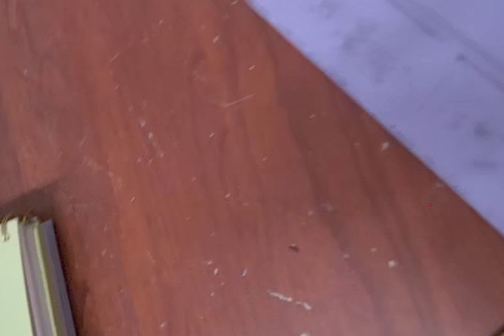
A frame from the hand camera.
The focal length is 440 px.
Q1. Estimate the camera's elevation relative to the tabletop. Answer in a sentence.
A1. The camera is at 16.9 centimeters.

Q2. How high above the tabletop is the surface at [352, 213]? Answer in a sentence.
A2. It's 0.0 centimeters up.

